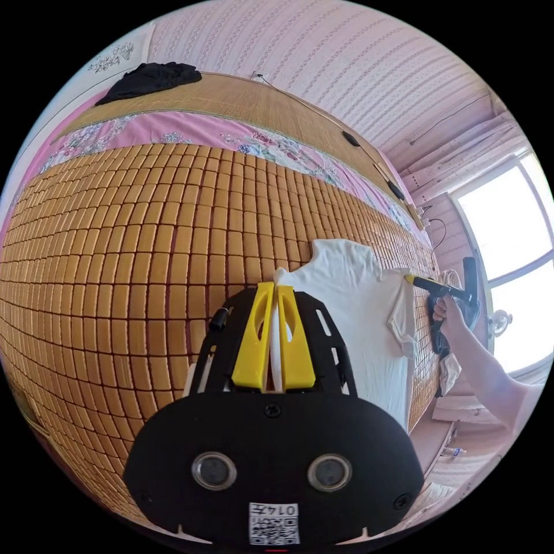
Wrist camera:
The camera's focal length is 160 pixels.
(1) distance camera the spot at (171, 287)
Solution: The camera is 16.4 centimetres from the spot at (171, 287).
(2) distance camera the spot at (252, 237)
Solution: The camera is 23.0 centimetres from the spot at (252, 237).
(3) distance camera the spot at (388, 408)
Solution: The camera is 27.9 centimetres from the spot at (388, 408).
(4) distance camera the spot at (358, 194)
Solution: The camera is 43.7 centimetres from the spot at (358, 194).
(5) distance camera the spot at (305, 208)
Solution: The camera is 30.3 centimetres from the spot at (305, 208).
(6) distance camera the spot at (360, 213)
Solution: The camera is 39.9 centimetres from the spot at (360, 213).
